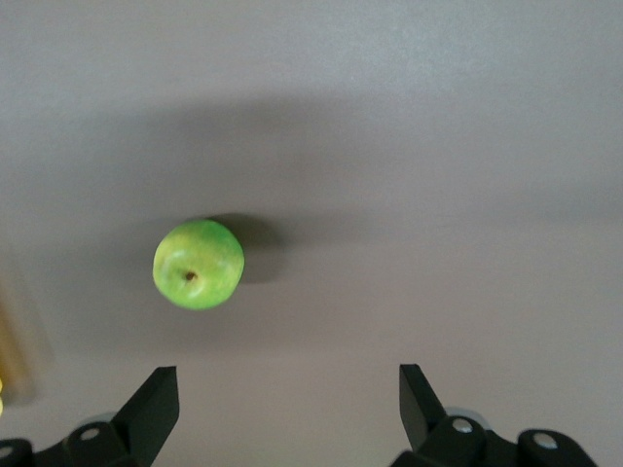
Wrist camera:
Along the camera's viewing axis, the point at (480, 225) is 372 millimetres out.
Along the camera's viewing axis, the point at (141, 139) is 354 millimetres out.
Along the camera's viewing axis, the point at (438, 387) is 451 millimetres out.
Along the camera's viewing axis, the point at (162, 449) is 511 millimetres out.
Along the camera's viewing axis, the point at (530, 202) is 362 millimetres out.
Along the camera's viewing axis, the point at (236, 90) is 335 millimetres out.
